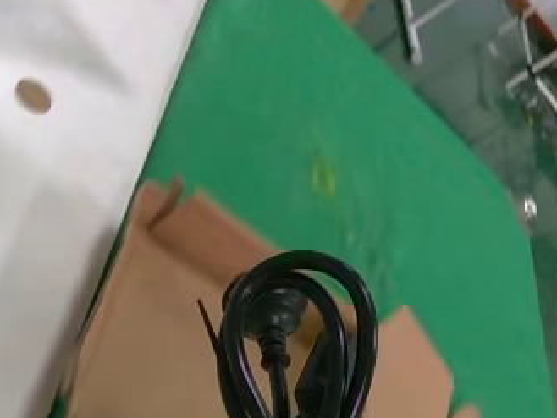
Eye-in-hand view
> If I'm looking through this camera, how far away is point column 554, row 29?
199.5 inches
> Depth estimate for point column 479, row 126, please.
149.1 inches
> Which is nearer to us in this shot, point column 173, row 293 or point column 298, row 181?
point column 173, row 293
> please estimate depth for point column 527, row 132
168.4 inches
> Compare point column 129, row 264 with point column 73, row 363: which one is closer to the camera?
point column 73, row 363
> Point column 129, row 264 and point column 479, row 126: distance?
141.6 inches
